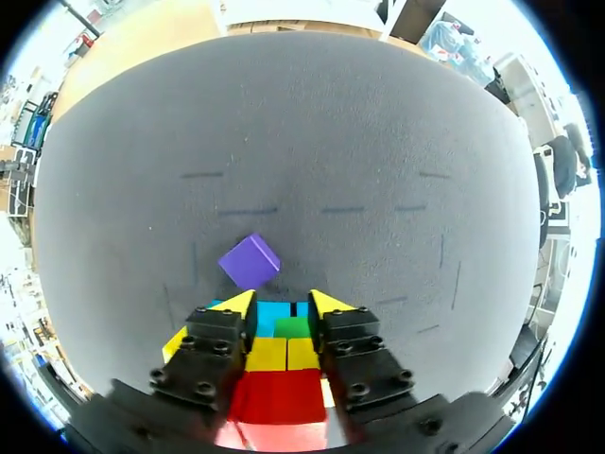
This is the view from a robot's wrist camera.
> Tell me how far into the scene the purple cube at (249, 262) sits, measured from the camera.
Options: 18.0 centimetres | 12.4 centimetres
12.4 centimetres
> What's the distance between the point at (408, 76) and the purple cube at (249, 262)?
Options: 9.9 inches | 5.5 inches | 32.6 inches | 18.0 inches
9.9 inches
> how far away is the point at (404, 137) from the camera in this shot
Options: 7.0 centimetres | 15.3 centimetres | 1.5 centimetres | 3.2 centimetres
15.3 centimetres
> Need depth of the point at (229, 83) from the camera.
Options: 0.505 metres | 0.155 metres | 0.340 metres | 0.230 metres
0.155 metres
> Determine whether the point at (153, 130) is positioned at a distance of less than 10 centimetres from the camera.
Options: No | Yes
No
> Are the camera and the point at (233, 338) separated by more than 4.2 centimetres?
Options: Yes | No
Yes
